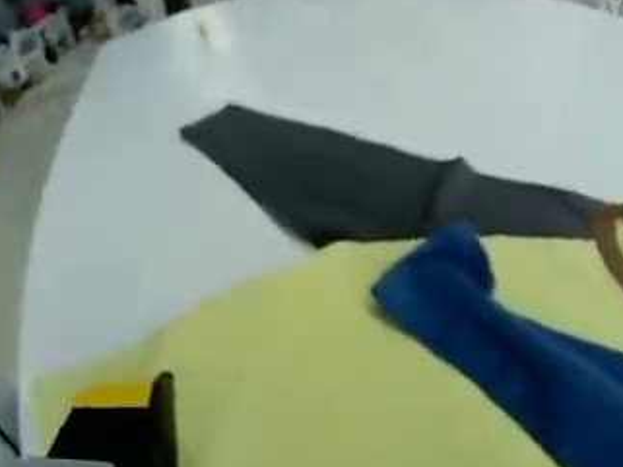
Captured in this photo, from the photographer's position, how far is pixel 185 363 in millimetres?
241

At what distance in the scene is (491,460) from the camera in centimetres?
15.9

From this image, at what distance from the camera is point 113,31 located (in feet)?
15.77

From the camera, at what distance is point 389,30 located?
0.70 m

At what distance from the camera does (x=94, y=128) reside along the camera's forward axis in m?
0.59

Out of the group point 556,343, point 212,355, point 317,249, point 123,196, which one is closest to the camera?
point 556,343

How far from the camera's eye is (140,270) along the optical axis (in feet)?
1.04

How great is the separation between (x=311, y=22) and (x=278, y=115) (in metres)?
0.49

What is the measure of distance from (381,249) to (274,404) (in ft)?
0.41

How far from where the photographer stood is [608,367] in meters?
0.17

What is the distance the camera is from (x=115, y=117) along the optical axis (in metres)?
0.61

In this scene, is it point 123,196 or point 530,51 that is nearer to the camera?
point 123,196

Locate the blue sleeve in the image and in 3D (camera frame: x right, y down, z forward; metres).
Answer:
[571,380], at (0.121, 0.076, 0.162)

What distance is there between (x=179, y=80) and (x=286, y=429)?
64.1cm

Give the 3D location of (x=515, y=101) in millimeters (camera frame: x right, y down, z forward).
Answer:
(227, -150, 408)

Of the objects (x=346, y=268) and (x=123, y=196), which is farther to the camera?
(x=123, y=196)

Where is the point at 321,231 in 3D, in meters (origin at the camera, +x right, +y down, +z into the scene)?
(0.007, -0.001, 0.304)

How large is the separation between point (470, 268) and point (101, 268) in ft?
0.97
